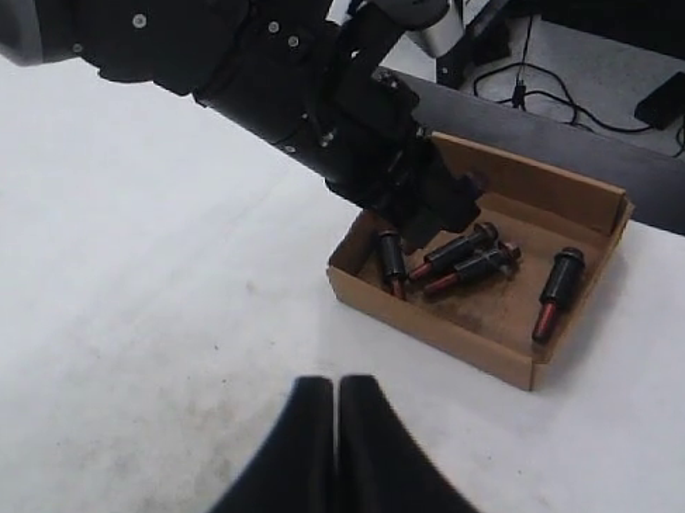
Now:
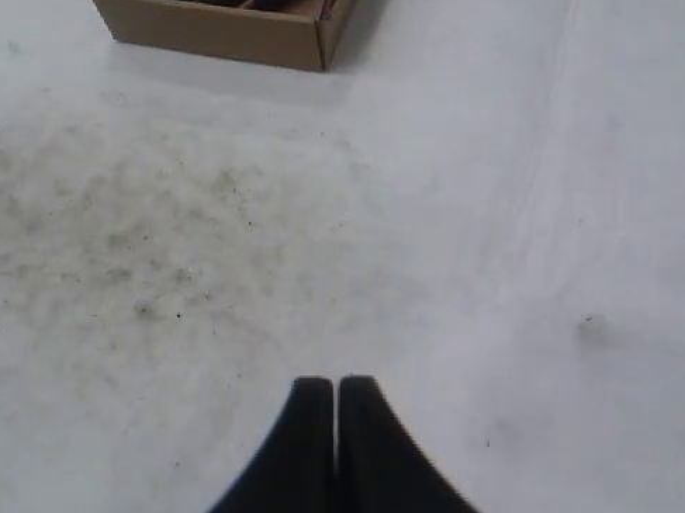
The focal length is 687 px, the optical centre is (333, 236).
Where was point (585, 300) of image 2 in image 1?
out of view
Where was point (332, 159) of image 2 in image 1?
[525, 504]
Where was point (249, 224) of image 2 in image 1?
out of view
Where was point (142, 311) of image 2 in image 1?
out of view
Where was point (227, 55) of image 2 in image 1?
[437, 344]
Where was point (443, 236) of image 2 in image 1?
out of view
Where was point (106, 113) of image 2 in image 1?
hidden
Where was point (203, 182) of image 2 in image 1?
hidden
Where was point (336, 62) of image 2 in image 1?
[544, 383]
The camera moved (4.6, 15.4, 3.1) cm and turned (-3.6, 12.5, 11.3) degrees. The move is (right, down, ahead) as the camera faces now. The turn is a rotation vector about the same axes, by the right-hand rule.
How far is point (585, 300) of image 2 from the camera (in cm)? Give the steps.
Match in image 1: out of view, so can't triangulate
Estimated depth ≈ 32.6 cm
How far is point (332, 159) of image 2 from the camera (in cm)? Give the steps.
Match in image 1: (525, 504)
Lens distortion: small
With the camera's turn undone = (525, 504) rotated by (3.6, -12.5, -11.3) degrees = (410, 420)
Shift in y = 420 - 159 = 261 px
Pixels from centre = 420 - 236 = 184 px
Depth = (focal length × move down - pixels from centre × move ahead) / shift = (687 × 15.4 - 184 × 3.1) / 261 = (10579.8 - 570.4) / 261 = 10009.4 / 261 = 38.4 cm
